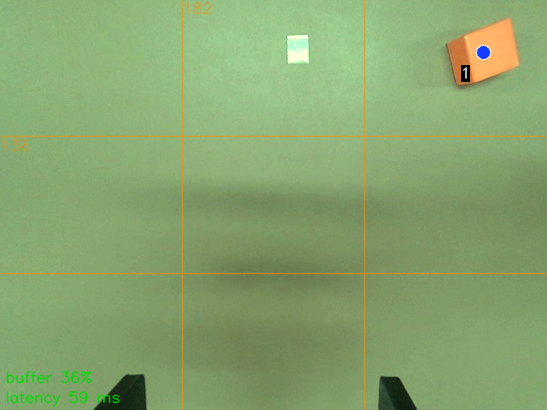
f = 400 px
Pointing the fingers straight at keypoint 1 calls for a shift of 213 mm right and 231 mm up.
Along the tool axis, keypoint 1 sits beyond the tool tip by 268 mm.
